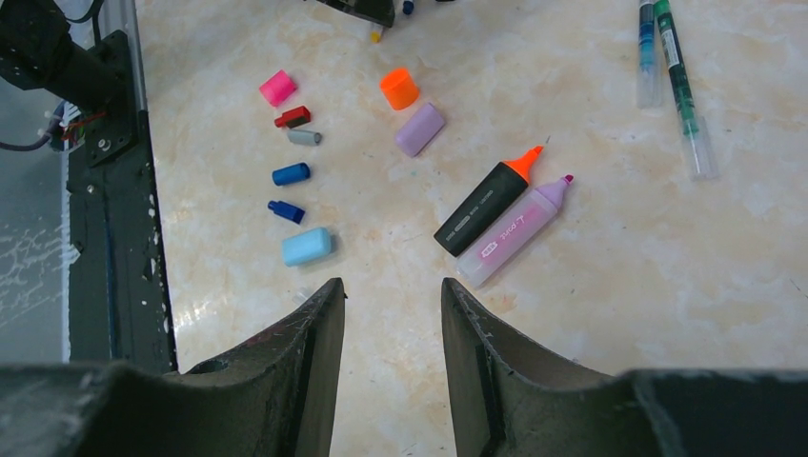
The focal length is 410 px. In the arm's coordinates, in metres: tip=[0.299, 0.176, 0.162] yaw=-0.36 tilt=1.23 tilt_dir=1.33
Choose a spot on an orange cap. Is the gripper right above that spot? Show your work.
Orange cap: pixel (399, 89)
Spot straight below the gripper: (465, 330)
Error right in the image ~ -0.040 m
Error up in the image ~ 0.190 m
Image right, in the arm's axes = (cos(yaw), sin(yaw)) = (cos(-0.36), sin(-0.36)) = (0.936, -0.352)
Image up, in the arm's axes = (-sin(yaw), cos(yaw)) = (0.352, 0.936)
Move = error right * image right + error up * image up = -0.040 * (0.936, -0.352) + 0.190 * (0.352, 0.936) = (0.029, 0.192) m
Goal = tip + move = (0.299, 0.176) + (0.029, 0.192) = (0.328, 0.368) m
Distance to move = sqrt(0.029**2 + 0.192**2) = 0.194 m
Lined up (within 0.02 m)? 0.194 >= 0.02, so no
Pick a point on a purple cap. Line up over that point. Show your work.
Purple cap: pixel (422, 128)
Spot straight below the gripper: (465, 330)
Error right in the image ~ -0.023 m
Error up in the image ~ 0.156 m
Image right, in the arm's axes = (cos(yaw), sin(yaw)) = (cos(-0.36), sin(-0.36)) = (0.936, -0.352)
Image up, in the arm's axes = (-sin(yaw), cos(yaw)) = (0.352, 0.936)
Move = error right * image right + error up * image up = -0.023 * (0.936, -0.352) + 0.156 * (0.352, 0.936) = (0.033, 0.154) m
Goal = tip + move = (0.299, 0.176) + (0.033, 0.154) = (0.332, 0.330) m
Distance to move = sqrt(0.033**2 + 0.154**2) = 0.157 m
Lined up already (within 0.02 m)? 0.157 >= 0.02, so no
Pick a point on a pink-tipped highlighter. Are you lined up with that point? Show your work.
Pink-tipped highlighter: pixel (536, 207)
Spot straight below the gripper: (465, 330)
Error right in the image ~ 0.055 m
Error up in the image ~ 0.078 m
Image right, in the arm's axes = (cos(yaw), sin(yaw)) = (cos(-0.36), sin(-0.36)) = (0.936, -0.352)
Image up, in the arm's axes = (-sin(yaw), cos(yaw)) = (0.352, 0.936)
Move = error right * image right + error up * image up = 0.055 * (0.936, -0.352) + 0.078 * (0.352, 0.936) = (0.079, 0.054) m
Goal = tip + move = (0.299, 0.176) + (0.079, 0.054) = (0.378, 0.230) m
Distance to move = sqrt(0.079**2 + 0.054**2) = 0.096 m
Lined up (within 0.02 m)? 0.096 >= 0.02, so no
